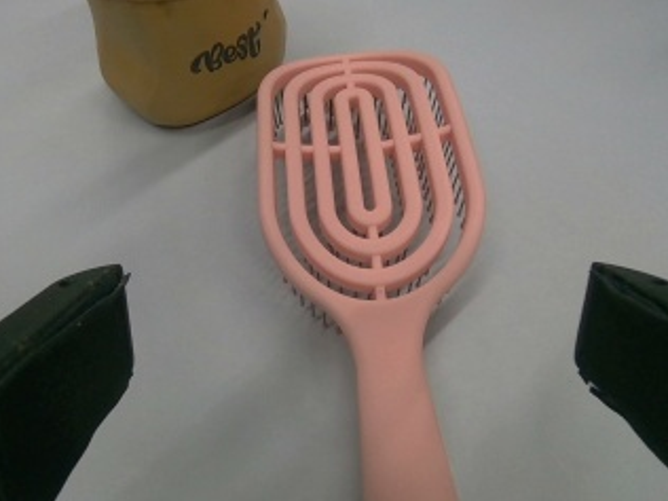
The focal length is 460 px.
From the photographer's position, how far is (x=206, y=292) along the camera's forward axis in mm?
167

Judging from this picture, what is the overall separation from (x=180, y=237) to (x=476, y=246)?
0.11 m

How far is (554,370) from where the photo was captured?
0.16m

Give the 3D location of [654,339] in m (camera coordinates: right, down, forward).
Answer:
(0.050, 0.014, 0.074)

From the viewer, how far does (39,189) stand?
186 mm

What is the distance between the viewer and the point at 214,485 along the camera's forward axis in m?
0.14

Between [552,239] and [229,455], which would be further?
[552,239]

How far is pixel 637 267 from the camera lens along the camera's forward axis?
0.18 meters

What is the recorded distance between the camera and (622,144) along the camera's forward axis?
0.21 meters

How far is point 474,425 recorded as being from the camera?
5.92 inches

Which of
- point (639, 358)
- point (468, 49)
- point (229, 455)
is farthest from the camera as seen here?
point (468, 49)

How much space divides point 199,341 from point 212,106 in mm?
103

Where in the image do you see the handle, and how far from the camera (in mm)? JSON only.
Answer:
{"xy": [400, 421], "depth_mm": 125}

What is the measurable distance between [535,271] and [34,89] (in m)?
0.24

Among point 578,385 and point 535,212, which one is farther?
point 535,212

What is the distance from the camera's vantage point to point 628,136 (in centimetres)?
21.6

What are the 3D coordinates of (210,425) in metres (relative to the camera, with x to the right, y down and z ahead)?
(-0.040, 0.057, 0.145)

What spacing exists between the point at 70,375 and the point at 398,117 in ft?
0.44
